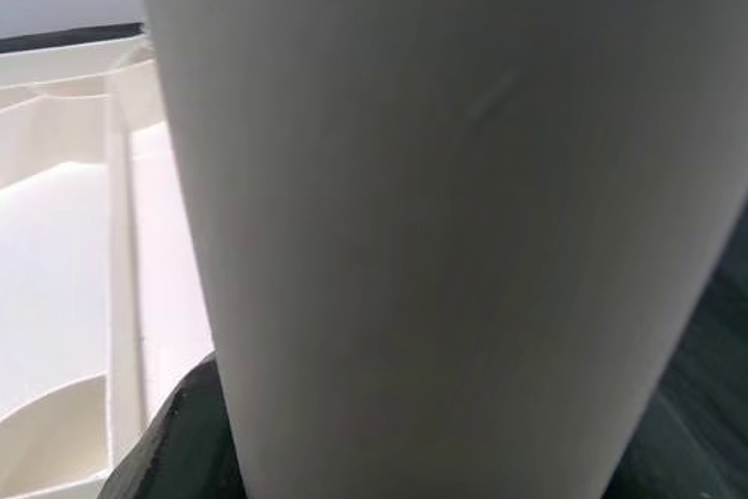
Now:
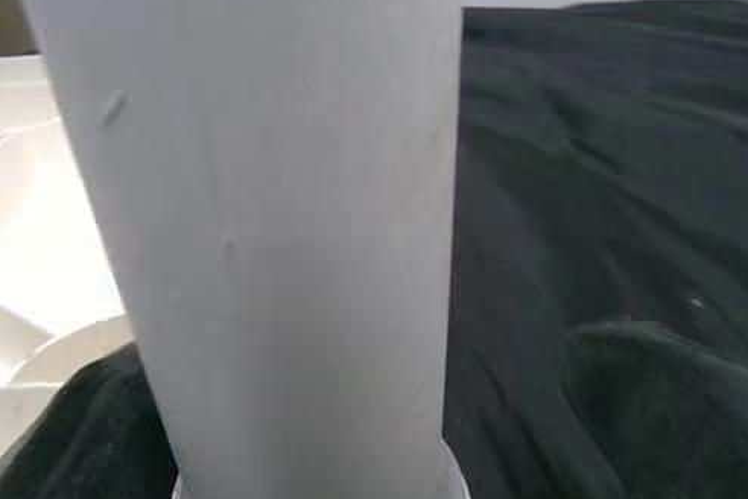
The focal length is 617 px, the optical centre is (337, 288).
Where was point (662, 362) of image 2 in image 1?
on the gripper
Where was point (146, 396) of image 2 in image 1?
on the gripper
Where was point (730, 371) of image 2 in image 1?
on the gripper
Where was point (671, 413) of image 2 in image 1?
on the gripper
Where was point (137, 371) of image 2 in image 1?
on the gripper
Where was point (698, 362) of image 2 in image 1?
on the gripper
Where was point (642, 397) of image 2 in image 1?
on the gripper
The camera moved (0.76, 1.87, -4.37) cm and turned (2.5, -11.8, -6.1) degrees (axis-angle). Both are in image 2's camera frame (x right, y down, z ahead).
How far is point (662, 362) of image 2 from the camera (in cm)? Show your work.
In image 1: it moves with the camera, so can't triangulate
Estimated depth ≈ 7.5 cm
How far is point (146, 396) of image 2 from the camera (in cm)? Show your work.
In image 1: it moves with the camera, so can't triangulate
Estimated depth ≈ 7.1 cm
